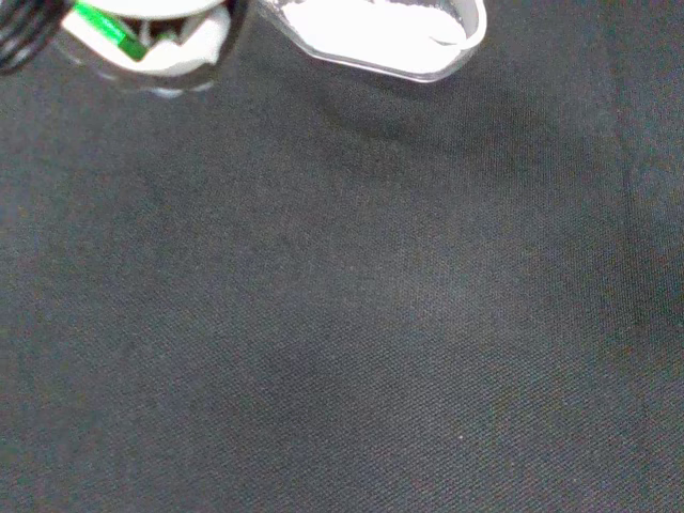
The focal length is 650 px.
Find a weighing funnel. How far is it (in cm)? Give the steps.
Position in the image: (385, 33)
Edge pixels: (292, 41), (481, 41)
Apparent size = 481 - 292 = 189 px
True size: about 5.4 cm
Distance = focal length * true size / apparent size = 650 * 5.4 / 189 = 18.6 cm
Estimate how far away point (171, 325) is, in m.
0.15
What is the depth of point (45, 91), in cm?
17.5
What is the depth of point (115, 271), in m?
0.15
